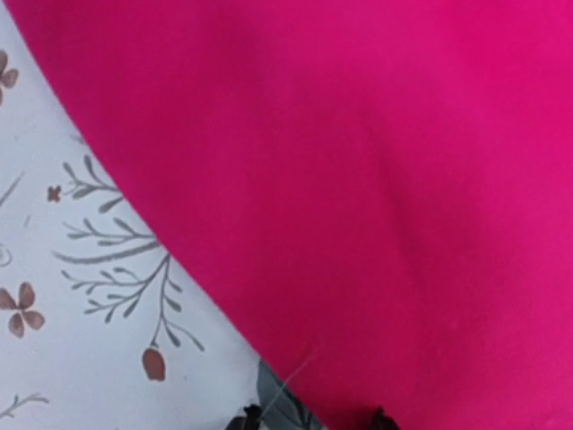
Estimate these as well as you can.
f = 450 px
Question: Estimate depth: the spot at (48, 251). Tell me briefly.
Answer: The spot at (48, 251) sits 93 mm from the camera.

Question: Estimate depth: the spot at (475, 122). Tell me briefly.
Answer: The spot at (475, 122) sits 83 mm from the camera.

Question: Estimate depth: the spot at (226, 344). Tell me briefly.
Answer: The spot at (226, 344) sits 94 mm from the camera.

